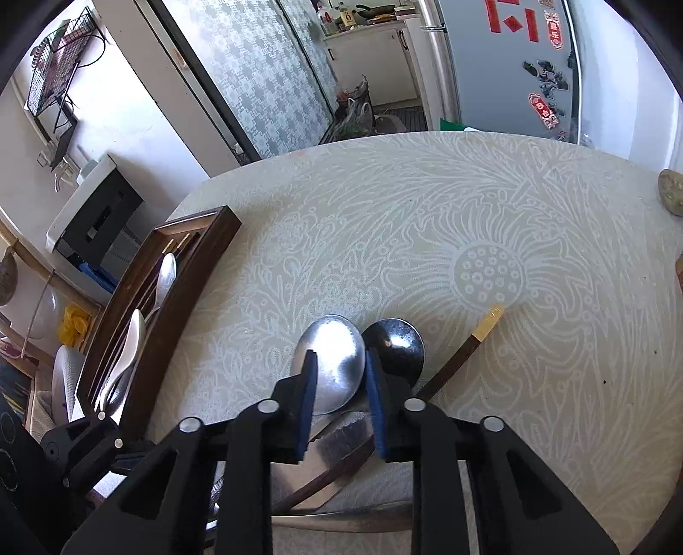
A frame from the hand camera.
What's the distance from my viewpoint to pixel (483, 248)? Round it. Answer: ~0.15 metres
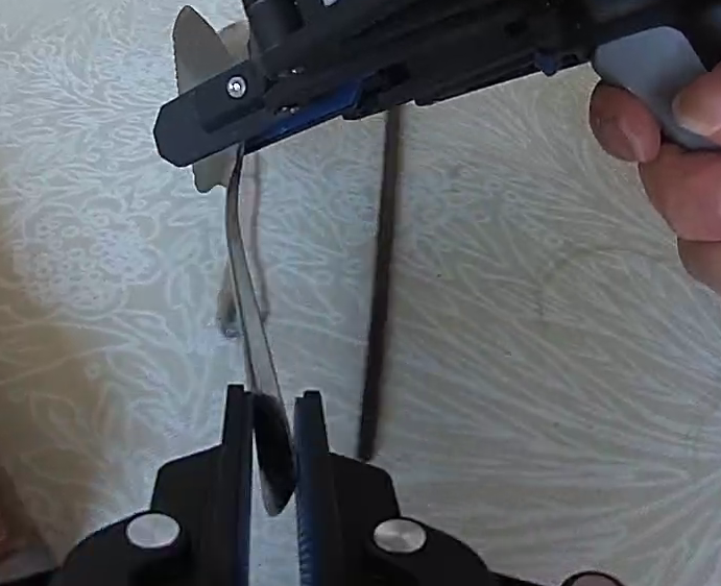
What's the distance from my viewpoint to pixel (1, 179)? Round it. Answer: ~0.23 metres
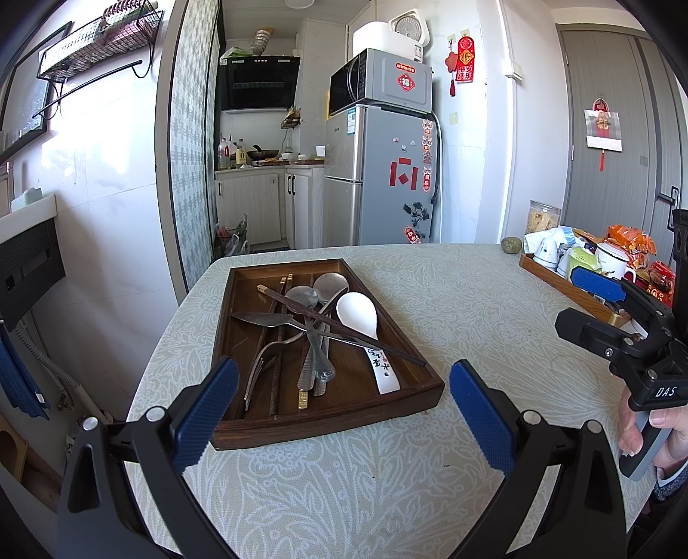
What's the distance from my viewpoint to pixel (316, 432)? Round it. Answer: ~0.16 metres
